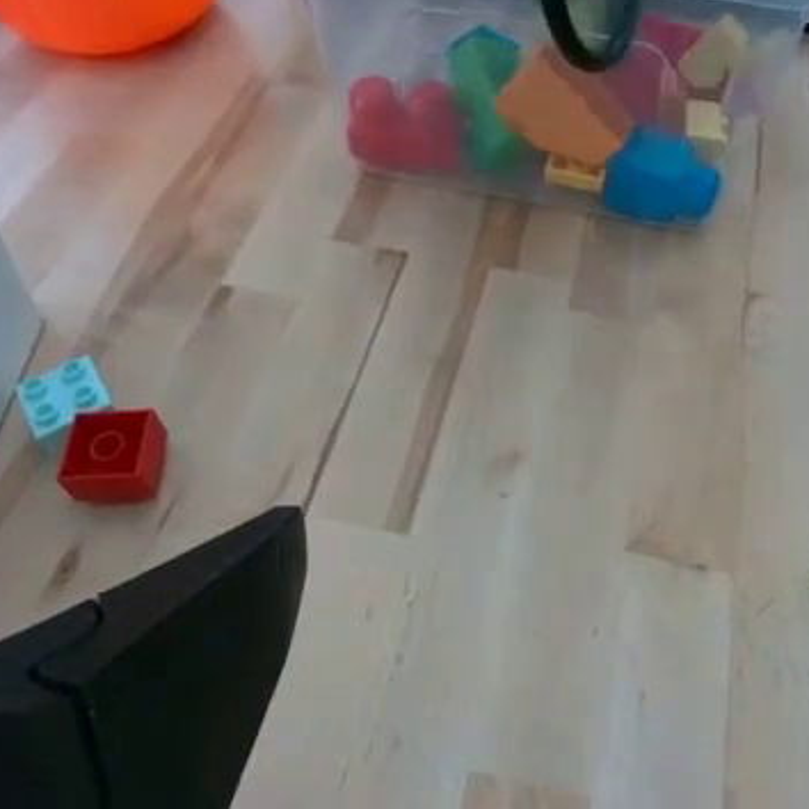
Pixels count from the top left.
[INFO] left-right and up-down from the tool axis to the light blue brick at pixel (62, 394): Left by 19.7 cm and down by 4.7 cm.
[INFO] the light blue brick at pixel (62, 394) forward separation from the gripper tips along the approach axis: 19.7 cm.
